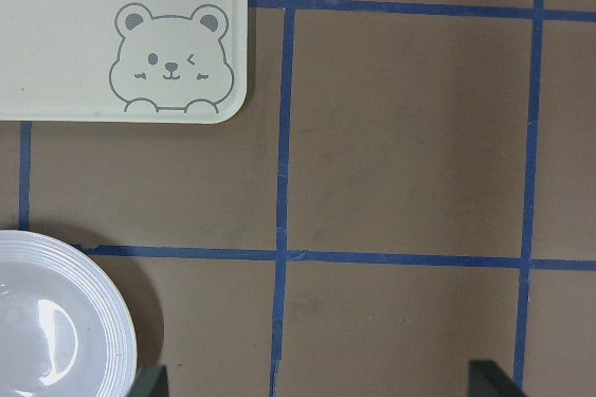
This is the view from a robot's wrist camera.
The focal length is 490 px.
[INFO] the round plate at 37,350 left-right relation to gripper: Left
[INFO] the round plate at 37,350 forward distance from tips along the tool axis: 0.30 meters
